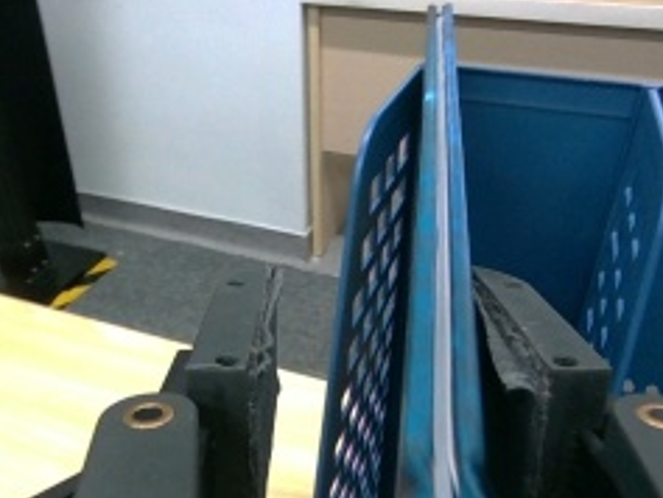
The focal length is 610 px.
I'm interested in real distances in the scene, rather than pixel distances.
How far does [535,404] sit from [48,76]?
1537 millimetres

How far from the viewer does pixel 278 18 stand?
1.393 metres

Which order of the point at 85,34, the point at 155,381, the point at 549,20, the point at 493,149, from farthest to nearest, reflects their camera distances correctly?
the point at 85,34, the point at 549,20, the point at 155,381, the point at 493,149

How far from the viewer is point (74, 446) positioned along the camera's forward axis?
41.8cm

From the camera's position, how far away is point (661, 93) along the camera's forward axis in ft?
0.725

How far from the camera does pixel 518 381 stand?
7.6 cm

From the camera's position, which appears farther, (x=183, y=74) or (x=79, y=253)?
(x=79, y=253)

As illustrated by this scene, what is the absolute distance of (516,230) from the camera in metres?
0.264

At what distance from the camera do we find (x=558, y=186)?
0.249 meters

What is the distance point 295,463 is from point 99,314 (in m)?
1.224

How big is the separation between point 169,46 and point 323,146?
45.8 cm

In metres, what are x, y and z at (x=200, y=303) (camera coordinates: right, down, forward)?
(-0.336, 0.141, 1.540)

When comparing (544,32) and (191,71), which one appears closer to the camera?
(544,32)

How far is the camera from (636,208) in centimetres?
19.8

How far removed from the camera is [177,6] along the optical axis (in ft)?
4.802

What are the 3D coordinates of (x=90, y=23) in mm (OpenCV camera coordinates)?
(-621, -580, 1571)

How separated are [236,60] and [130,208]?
62.7cm

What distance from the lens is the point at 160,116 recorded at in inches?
64.98

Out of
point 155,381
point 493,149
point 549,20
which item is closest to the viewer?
point 493,149

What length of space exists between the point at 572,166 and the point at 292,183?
1402 mm

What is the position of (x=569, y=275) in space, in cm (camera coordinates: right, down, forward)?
(10.3, 1.2, 26.5)

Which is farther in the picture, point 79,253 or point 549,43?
point 79,253
